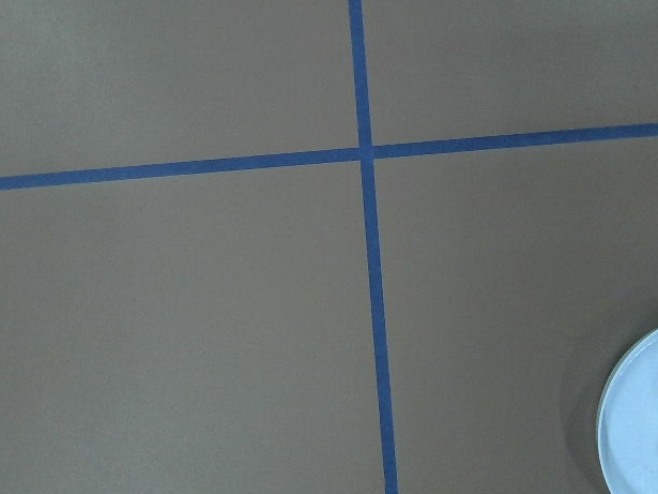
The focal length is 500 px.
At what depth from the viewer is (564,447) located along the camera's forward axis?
38.0cm

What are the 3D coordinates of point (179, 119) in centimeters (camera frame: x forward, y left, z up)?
(38.6, 11.6, 9.9)

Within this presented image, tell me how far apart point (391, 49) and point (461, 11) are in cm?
6.0

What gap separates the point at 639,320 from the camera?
0.377 meters

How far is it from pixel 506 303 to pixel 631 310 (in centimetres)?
9.4

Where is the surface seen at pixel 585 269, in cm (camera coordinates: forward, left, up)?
(37.8, -19.5, -1.7)

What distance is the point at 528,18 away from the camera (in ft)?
1.240

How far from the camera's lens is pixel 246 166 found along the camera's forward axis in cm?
38.5

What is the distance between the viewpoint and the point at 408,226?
1.254 ft

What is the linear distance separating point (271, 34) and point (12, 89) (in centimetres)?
20.8

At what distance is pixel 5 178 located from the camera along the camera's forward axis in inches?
15.37

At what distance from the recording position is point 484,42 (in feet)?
1.244

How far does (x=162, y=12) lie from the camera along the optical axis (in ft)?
1.264

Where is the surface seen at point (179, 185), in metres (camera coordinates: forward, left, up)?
(0.386, 0.116, 0.047)

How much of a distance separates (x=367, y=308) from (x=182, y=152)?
0.613 ft

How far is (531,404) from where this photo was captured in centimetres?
38.1

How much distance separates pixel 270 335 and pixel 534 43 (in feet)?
0.985

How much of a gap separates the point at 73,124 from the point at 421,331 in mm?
314
